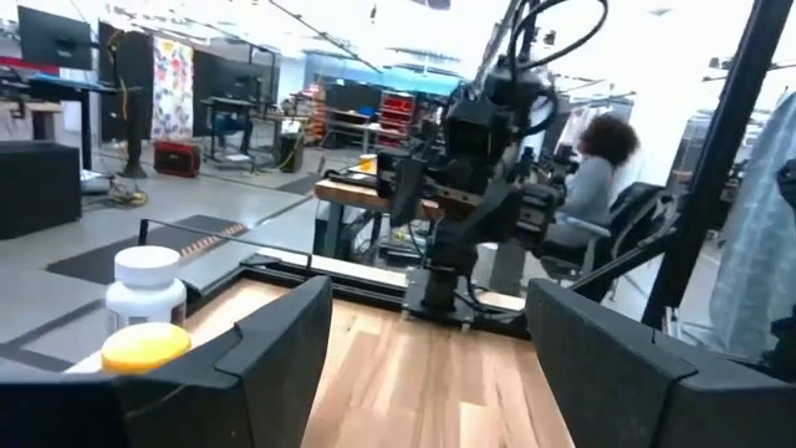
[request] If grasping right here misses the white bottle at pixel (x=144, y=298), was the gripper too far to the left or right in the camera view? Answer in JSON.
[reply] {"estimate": "right"}
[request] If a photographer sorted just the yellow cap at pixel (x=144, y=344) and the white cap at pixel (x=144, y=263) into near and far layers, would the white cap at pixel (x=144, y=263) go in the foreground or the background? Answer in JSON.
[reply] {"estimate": "the background"}
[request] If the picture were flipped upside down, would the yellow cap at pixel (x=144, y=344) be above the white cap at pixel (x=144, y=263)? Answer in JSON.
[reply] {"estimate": "yes"}
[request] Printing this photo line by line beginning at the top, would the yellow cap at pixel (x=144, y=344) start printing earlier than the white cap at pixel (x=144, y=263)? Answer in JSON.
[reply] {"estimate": "no"}
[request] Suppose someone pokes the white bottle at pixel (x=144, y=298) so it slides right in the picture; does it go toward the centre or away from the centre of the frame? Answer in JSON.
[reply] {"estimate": "toward the centre"}
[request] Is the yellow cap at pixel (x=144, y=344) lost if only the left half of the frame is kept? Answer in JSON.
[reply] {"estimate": "no"}
